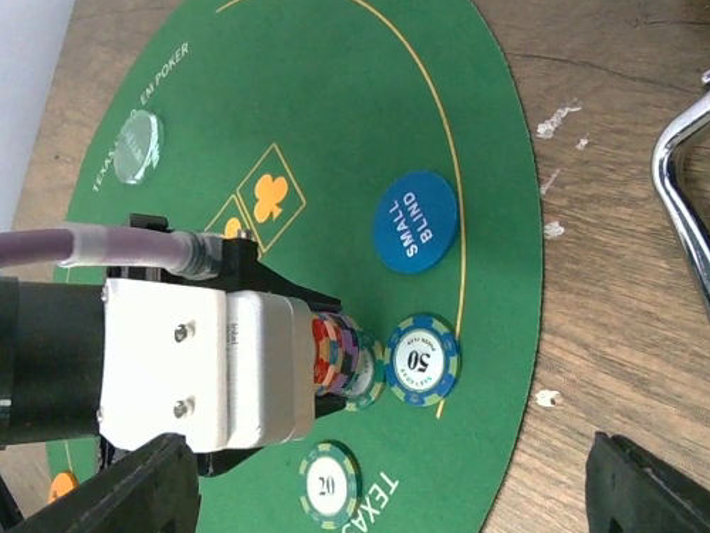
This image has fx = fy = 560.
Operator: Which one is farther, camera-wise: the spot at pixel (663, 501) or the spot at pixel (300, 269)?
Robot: the spot at pixel (300, 269)
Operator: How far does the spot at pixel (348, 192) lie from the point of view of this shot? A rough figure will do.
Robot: approx. 30 cm
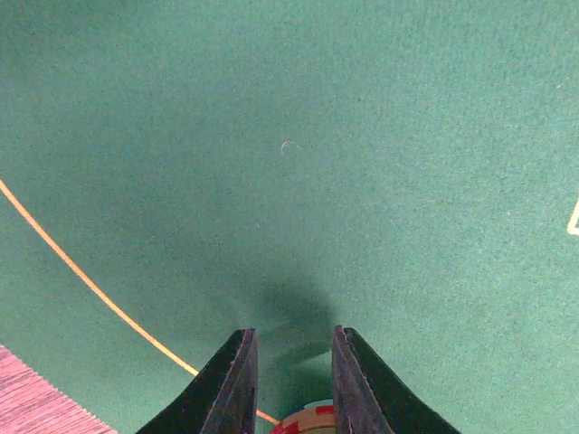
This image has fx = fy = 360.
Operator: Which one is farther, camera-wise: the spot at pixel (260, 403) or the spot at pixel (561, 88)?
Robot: the spot at pixel (260, 403)
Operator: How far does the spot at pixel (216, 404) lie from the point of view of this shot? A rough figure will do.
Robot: approx. 6 cm
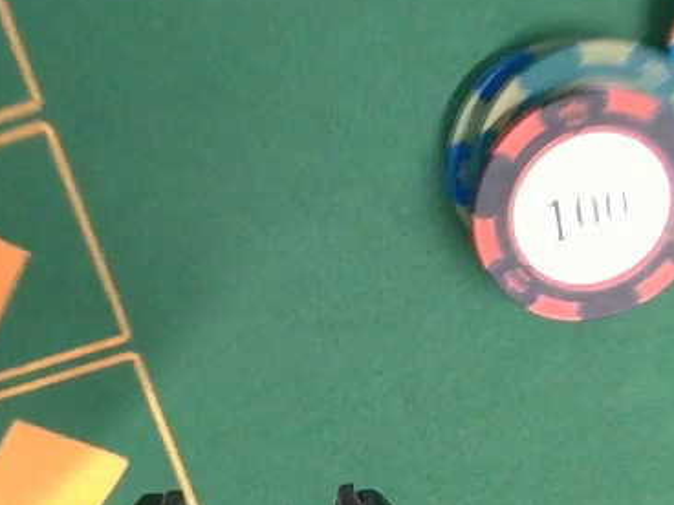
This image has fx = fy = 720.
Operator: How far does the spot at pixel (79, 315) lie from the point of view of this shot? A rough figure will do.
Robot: approx. 13 cm
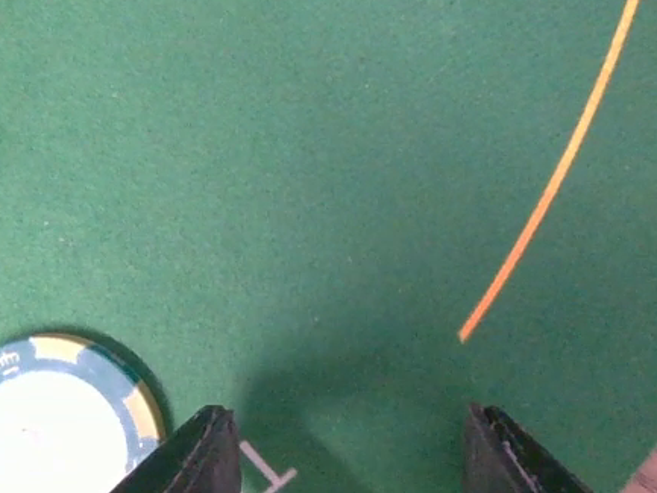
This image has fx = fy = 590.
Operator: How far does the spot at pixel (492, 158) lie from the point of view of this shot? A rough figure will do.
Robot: approx. 10 cm
